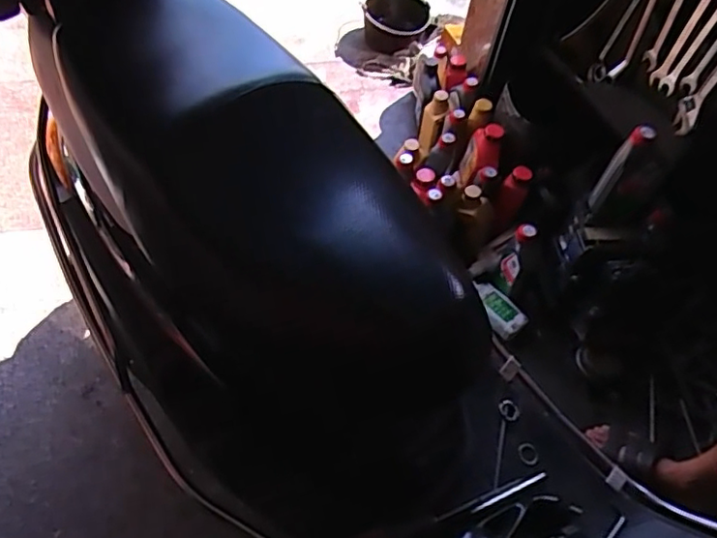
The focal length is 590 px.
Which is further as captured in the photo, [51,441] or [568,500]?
[51,441]

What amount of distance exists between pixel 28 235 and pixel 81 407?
56.5 cm

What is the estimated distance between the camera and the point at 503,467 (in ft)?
3.414

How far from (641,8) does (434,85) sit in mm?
642

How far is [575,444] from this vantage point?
1099 millimetres

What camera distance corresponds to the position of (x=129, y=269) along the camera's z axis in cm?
85.9

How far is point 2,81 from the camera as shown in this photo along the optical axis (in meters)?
2.036

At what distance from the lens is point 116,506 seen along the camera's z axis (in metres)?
1.212

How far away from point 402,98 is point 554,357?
0.974 metres

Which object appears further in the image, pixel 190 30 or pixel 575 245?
pixel 575 245

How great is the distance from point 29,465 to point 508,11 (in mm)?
1600

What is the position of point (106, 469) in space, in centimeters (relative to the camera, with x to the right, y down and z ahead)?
(-53.3, 42.2, 124.3)

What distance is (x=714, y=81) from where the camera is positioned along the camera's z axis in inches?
47.25

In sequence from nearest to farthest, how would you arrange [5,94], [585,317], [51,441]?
[51,441]
[585,317]
[5,94]

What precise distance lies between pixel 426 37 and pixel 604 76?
0.923 meters

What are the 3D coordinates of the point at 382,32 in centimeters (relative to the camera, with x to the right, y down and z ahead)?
(9.1, -90.7, 220.0)

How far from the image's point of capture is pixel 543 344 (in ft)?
5.027

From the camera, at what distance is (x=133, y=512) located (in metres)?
1.205

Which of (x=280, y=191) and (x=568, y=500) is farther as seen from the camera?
(x=568, y=500)

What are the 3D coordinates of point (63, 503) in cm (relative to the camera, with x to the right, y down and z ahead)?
(-61.3, 48.4, 121.6)

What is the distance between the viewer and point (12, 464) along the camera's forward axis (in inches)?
49.29

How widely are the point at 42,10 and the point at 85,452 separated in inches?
35.68

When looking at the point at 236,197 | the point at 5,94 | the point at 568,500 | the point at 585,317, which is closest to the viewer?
the point at 236,197
